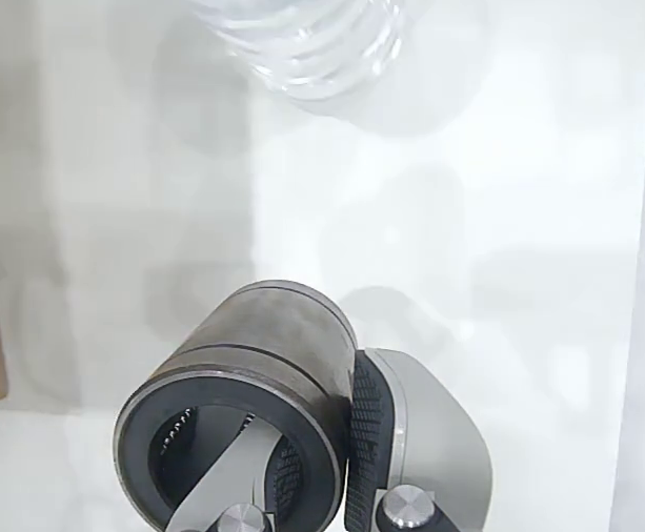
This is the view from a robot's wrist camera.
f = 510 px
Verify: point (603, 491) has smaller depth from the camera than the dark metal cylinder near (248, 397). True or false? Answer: false
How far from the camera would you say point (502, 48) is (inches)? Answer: 9.2 inches
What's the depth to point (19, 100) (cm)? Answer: 28.6 centimeters
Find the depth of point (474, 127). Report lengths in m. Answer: 0.239 meters
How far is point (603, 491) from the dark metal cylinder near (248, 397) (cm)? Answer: 21.7 centimeters
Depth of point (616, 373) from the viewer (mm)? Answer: 230 millimeters
